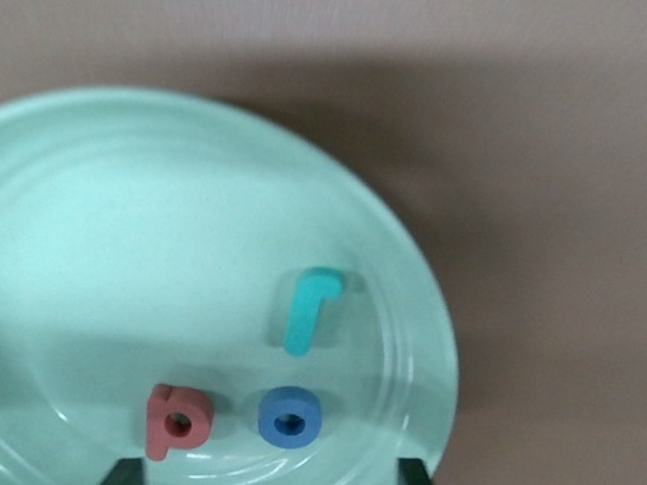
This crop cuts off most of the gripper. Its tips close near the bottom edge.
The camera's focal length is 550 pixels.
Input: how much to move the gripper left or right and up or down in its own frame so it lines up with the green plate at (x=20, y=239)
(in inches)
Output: Move the gripper 3.4 inches left and 2.8 inches up.
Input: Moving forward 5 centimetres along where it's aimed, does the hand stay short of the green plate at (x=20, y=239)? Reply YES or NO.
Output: NO
